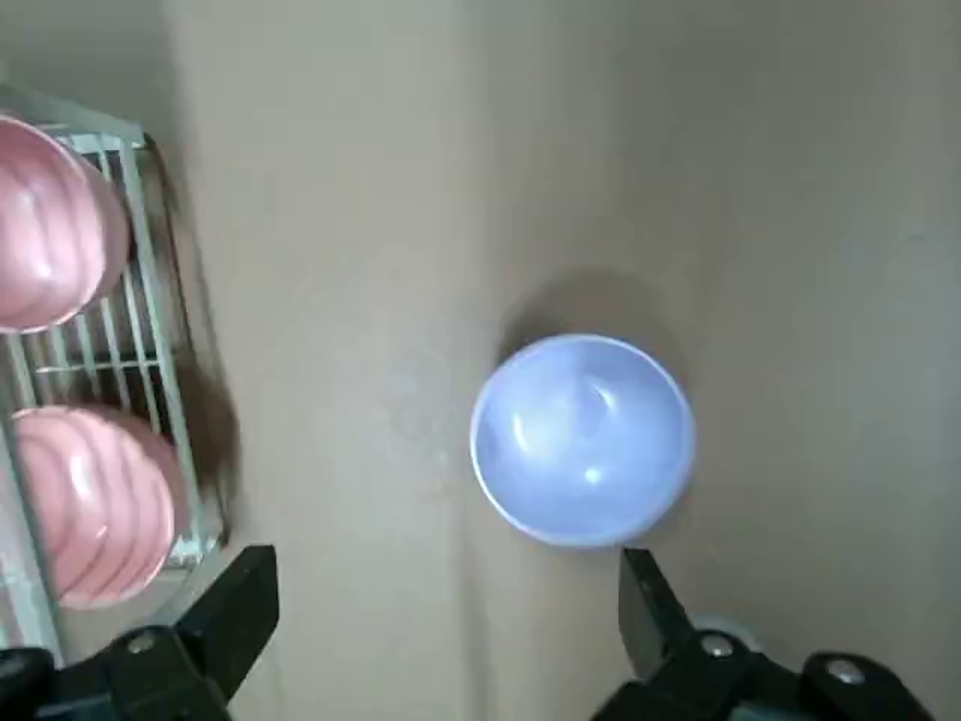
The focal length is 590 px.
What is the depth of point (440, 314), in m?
0.404
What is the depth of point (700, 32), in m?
0.358
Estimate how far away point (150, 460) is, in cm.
35.7
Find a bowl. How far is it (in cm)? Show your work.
Location: (581, 427)
Edges: (470, 441), (694, 441)
Size in pixels = 694 - 470 = 224 px
True size ≈ 13.9 cm
Depth = focal length * true size / size in pixels = 590 * 13.9 / 224 = 36.6 cm
